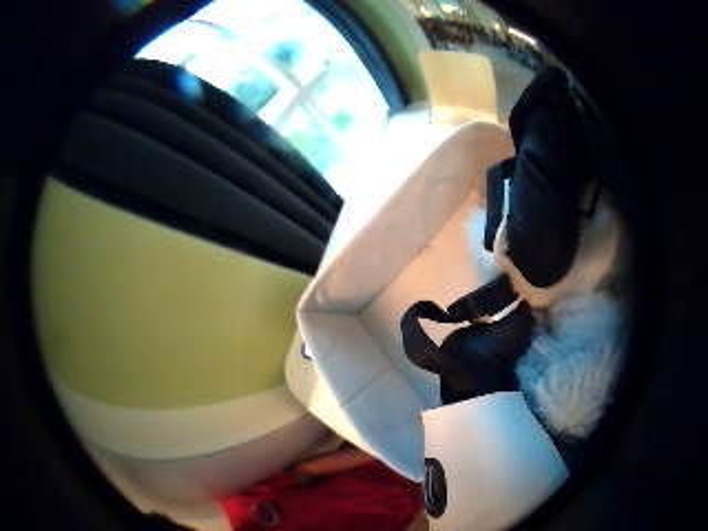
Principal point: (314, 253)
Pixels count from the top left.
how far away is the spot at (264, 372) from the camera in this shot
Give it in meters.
0.373 meters

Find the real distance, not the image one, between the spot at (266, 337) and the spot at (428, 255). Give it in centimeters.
37.2 centimeters

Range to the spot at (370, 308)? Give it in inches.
11.7 inches

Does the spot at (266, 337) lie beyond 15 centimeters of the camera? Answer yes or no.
yes

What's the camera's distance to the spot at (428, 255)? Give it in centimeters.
25.1 centimeters

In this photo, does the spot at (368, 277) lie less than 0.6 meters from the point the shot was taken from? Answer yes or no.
yes

